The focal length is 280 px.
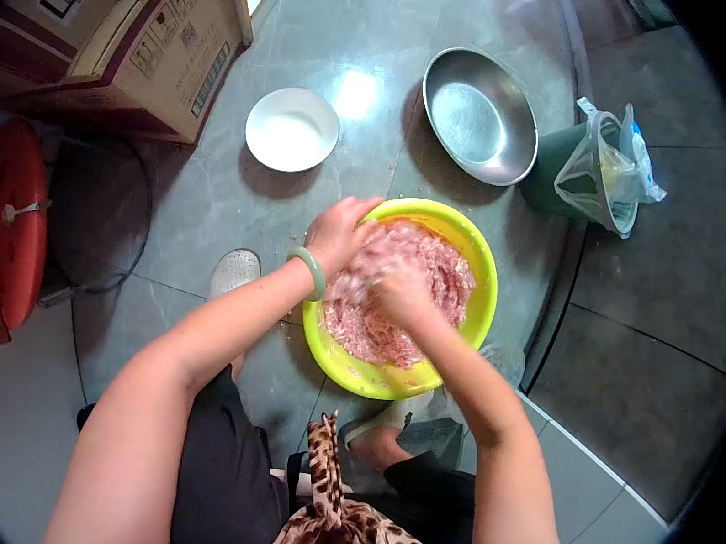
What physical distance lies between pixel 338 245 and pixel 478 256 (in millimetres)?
273

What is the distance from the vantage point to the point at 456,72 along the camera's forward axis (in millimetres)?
472

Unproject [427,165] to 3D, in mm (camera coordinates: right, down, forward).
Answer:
(139, -220, 548)

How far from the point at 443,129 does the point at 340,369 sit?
525mm

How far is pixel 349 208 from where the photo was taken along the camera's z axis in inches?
14.52

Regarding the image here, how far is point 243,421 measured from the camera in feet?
0.873

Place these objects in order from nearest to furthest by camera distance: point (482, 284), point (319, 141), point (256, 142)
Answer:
point (256, 142) → point (319, 141) → point (482, 284)

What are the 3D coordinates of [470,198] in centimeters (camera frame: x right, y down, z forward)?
(24.4, -16.2, 58.1)

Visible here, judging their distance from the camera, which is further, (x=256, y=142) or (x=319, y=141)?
(x=319, y=141)

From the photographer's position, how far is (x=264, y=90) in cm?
43.1

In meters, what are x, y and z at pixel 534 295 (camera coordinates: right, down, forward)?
(0.492, 0.065, 0.694)

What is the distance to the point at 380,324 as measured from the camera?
1.668ft

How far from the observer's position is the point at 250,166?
1.517 ft

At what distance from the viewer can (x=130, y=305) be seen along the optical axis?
431 mm

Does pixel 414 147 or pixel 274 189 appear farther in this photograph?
pixel 414 147

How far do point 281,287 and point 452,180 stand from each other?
444mm

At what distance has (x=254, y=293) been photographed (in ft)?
0.886

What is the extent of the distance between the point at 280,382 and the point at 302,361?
0.073 meters

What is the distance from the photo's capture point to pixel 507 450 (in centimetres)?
22.5

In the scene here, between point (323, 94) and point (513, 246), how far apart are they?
564 mm

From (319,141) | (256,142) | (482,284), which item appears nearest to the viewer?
(256,142)

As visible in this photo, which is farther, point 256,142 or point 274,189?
point 274,189

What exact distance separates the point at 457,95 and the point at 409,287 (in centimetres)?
46.1
